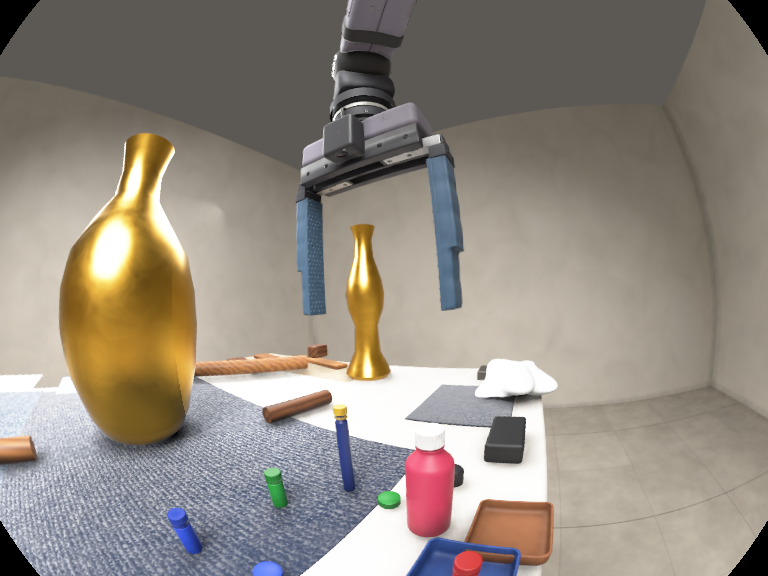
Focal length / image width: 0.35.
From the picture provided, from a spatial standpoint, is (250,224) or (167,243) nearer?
(167,243)

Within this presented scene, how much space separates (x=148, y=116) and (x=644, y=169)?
4332 millimetres

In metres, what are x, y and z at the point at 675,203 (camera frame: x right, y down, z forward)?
(2.522, -0.731, 1.266)

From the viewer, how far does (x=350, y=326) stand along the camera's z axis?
112.20 inches

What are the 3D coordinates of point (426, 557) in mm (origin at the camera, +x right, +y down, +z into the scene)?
(38, 244, 156)

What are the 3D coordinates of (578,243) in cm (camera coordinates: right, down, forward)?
(158.0, -36.1, 178.4)

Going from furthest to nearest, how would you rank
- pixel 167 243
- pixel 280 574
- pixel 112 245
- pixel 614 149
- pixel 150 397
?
pixel 614 149 → pixel 167 243 → pixel 150 397 → pixel 112 245 → pixel 280 574

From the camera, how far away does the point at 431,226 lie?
243.6cm

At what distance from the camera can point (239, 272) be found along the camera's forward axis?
2308 mm

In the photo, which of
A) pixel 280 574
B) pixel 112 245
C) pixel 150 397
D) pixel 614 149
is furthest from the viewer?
pixel 614 149

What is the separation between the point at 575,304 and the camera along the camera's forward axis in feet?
5.877

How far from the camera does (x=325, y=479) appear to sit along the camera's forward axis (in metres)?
0.310

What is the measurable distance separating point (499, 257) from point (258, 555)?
231.6cm

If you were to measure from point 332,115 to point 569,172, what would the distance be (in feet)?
7.885

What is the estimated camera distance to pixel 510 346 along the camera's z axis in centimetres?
205.0

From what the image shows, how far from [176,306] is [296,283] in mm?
2674

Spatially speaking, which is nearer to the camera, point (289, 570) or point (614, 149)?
point (289, 570)

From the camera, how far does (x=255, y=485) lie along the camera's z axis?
275 millimetres

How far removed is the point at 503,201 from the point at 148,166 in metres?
2.363

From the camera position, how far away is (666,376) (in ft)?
4.232

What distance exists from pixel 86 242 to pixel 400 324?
2.445 m

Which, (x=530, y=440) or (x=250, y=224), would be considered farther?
(x=250, y=224)

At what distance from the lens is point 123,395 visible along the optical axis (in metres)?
0.254
